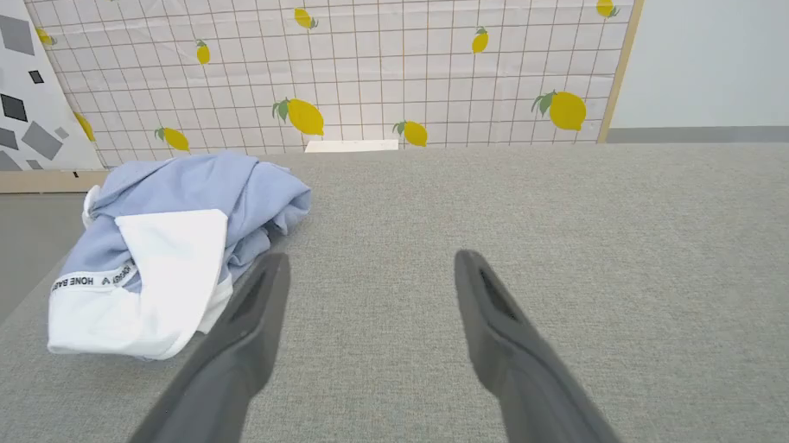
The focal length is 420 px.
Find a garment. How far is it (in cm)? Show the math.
Position in the image: (181, 214)
Edges: (71, 352), (238, 154)
Span in pixels = sqrt((238 - 71)**2 + (352 - 154)**2) = 259 px
Real span ~ 16.7 cm
Depth = focal length * real span / span in pixels = 420 * 16.7 / 259 = 27.1 cm
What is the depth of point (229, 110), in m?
0.99
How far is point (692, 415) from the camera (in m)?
0.21
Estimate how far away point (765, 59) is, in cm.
98.6
